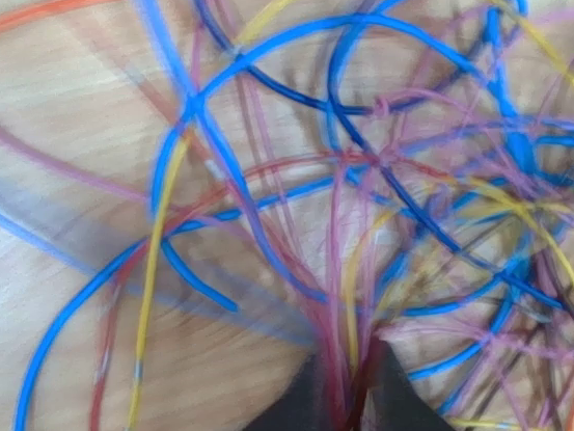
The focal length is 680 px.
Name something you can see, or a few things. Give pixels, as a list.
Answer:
- cables (493,192)

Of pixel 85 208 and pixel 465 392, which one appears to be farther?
pixel 465 392

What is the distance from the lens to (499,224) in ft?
0.508

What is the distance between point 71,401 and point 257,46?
0.269ft

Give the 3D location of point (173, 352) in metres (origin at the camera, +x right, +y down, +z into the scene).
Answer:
(-0.024, 0.029, 0.144)

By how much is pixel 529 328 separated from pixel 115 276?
9.8 centimetres

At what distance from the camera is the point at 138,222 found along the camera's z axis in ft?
0.457

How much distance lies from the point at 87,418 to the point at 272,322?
0.141ft

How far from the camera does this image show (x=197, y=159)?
0.140m

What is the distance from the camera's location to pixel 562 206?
6.22 inches

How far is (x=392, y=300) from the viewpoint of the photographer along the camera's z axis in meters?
0.152

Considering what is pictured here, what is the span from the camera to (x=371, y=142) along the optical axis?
5.77 inches

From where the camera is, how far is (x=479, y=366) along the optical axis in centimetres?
15.9

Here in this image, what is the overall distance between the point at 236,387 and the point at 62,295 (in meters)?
0.041

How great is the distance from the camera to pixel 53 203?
13.6cm

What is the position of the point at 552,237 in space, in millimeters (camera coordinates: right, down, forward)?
(65, 5, 158)
